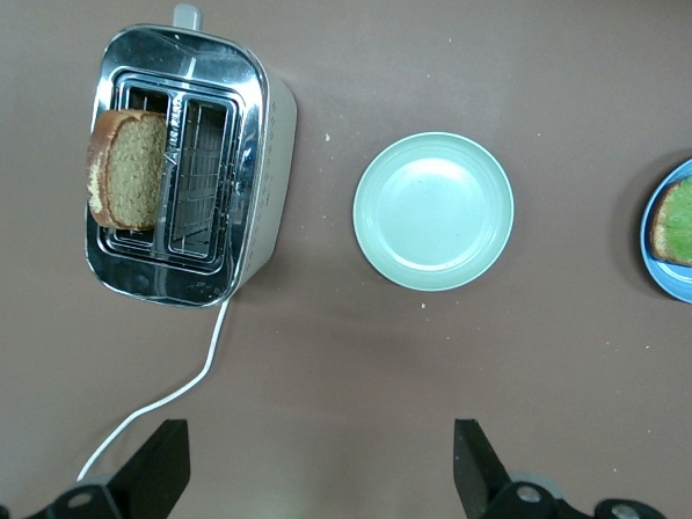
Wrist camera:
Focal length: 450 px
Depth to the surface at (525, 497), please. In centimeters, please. 10.2 cm.
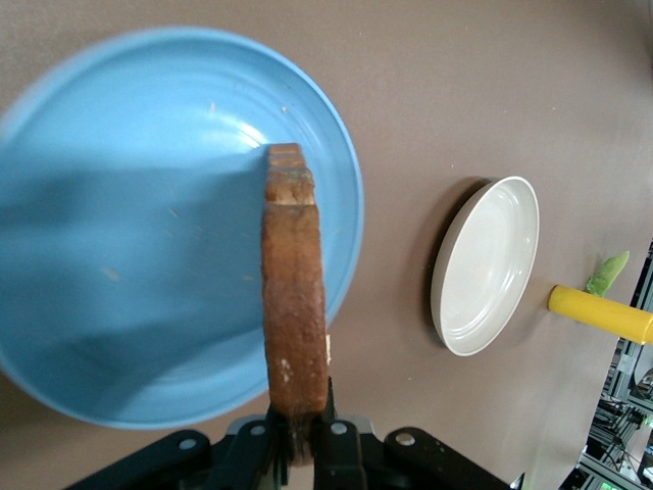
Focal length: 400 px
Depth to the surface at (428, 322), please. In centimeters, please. 42.1 cm.
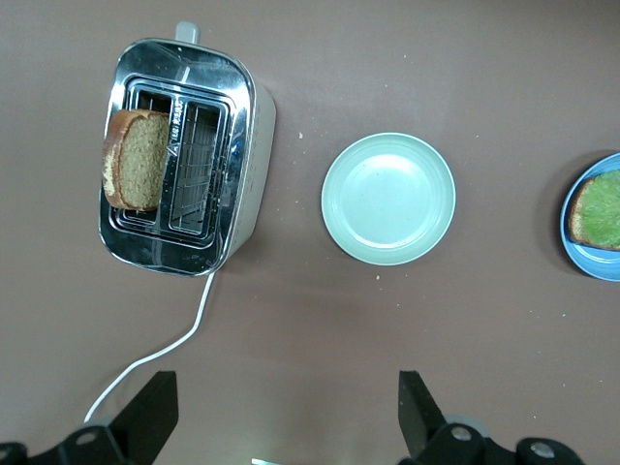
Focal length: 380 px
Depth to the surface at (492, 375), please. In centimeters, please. 63.7 cm.
